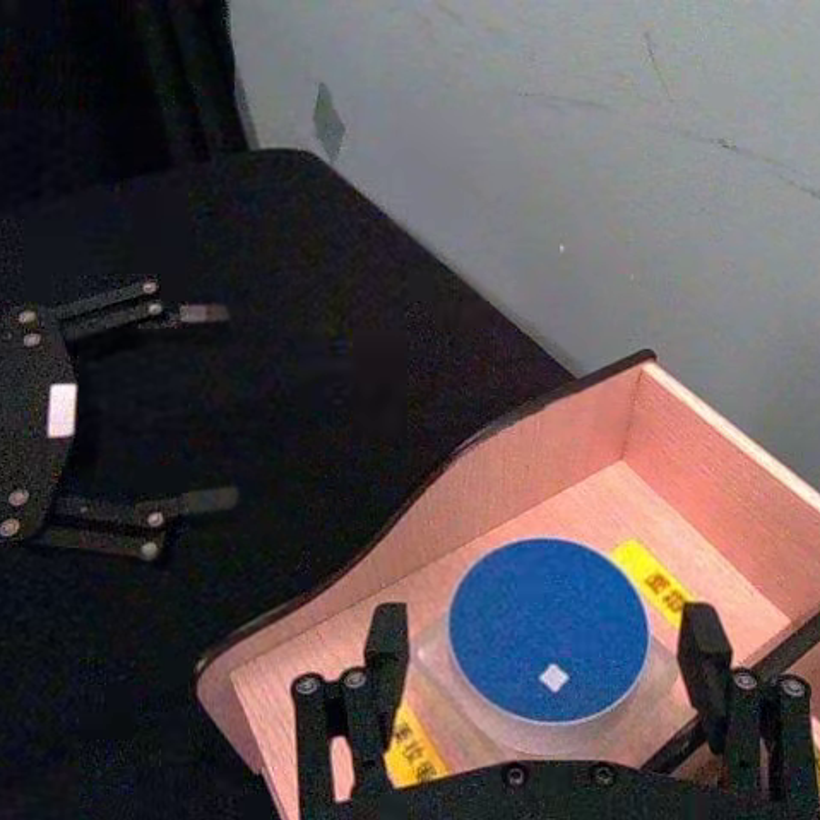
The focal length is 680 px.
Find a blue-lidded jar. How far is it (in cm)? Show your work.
Position in the image: (546, 629)
Endpoints: (490, 553), (606, 708)
Apparent span = sqrt((606 - 490)**2 + (708 - 553)**2) = 194 px
Real span ~ 5.0 cm
Depth = focal length * real span / apparent span = 680 * 5.0 / 194 = 17.5 cm
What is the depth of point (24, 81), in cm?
68.1
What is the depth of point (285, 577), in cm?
33.9
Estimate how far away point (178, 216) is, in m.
0.583
